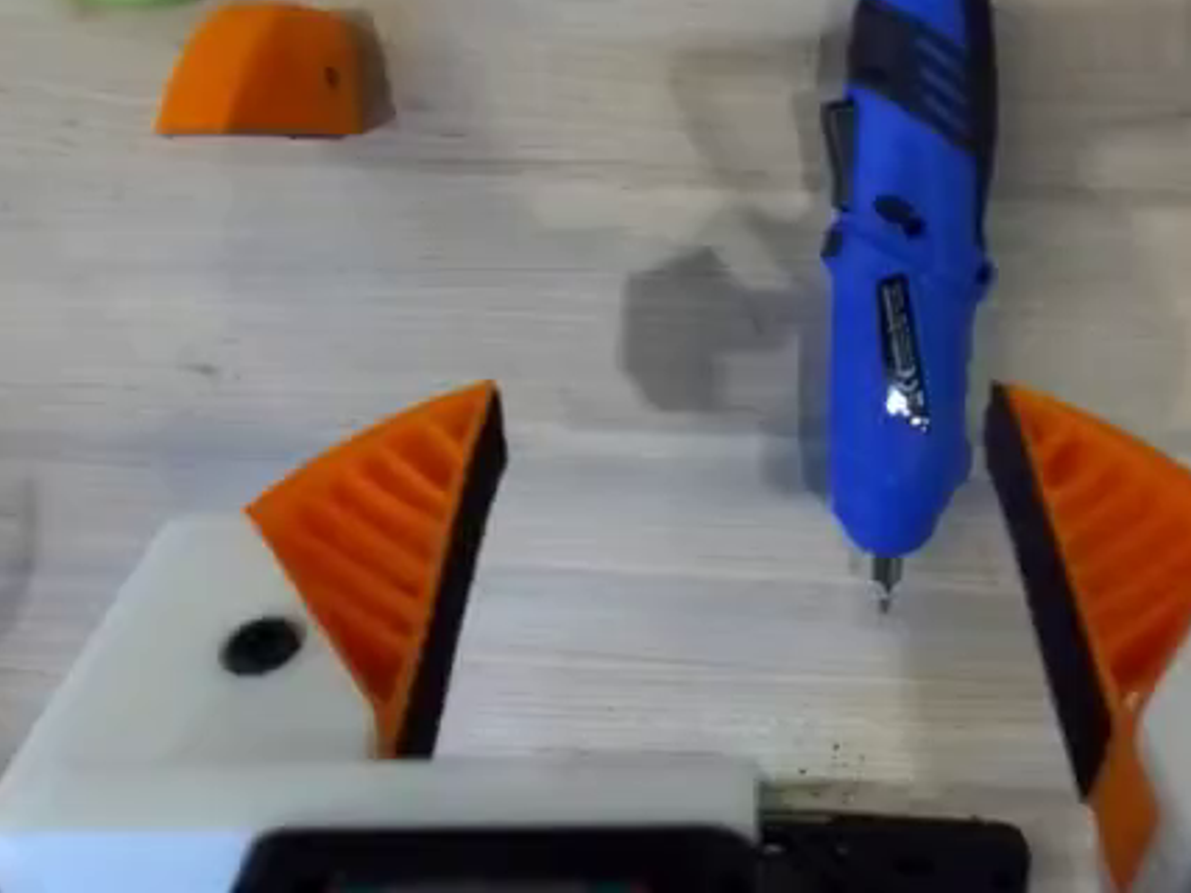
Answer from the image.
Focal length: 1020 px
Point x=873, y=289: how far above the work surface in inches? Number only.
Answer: 1.6
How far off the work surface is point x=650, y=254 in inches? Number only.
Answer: 0.0
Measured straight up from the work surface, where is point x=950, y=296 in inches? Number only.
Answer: 1.5
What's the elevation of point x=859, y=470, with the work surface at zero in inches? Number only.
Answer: 1.6
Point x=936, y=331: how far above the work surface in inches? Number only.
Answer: 1.6
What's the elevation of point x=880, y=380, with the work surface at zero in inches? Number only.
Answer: 1.7
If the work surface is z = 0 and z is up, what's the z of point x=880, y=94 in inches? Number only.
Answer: 1.4
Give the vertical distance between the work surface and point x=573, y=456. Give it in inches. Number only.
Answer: 0.0
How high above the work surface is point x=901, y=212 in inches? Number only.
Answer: 1.5
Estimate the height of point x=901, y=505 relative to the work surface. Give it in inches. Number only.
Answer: 1.7
